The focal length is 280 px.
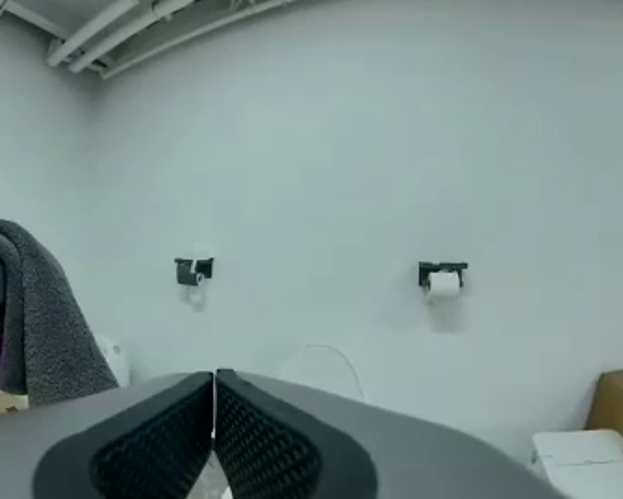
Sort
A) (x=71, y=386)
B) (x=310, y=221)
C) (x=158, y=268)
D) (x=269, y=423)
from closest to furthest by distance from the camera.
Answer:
1. (x=269, y=423)
2. (x=71, y=386)
3. (x=310, y=221)
4. (x=158, y=268)

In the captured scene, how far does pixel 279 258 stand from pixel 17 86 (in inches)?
78.49

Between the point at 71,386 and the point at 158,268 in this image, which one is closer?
the point at 71,386

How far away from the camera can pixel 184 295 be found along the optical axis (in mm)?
1371

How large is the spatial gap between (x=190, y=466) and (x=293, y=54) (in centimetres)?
159.1

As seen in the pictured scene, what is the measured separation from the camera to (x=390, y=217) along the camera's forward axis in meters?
1.184

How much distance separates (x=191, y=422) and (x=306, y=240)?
1.169 meters

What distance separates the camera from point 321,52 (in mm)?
1237

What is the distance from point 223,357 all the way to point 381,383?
743 millimetres

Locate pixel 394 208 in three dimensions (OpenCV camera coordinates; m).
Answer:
(0.339, -0.162, 1.180)

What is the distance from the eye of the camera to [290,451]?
69 millimetres

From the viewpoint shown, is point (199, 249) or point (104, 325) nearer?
point (199, 249)

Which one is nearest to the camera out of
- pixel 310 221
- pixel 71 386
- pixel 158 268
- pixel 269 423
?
pixel 269 423

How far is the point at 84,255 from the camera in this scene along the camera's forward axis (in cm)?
153.5

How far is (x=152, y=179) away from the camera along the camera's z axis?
1.429 metres

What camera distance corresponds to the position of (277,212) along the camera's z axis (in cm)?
127.7

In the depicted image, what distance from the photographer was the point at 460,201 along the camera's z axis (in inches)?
44.39

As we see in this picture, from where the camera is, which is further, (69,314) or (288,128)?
(288,128)

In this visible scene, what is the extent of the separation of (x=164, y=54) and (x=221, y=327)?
1.791 metres

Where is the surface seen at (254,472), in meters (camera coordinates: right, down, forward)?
(-0.013, 0.073, 0.079)

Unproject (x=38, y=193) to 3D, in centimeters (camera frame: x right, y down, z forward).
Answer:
(-168.9, -35.1, 118.5)

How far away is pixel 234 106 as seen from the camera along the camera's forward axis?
132.9cm

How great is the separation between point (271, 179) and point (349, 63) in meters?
0.665
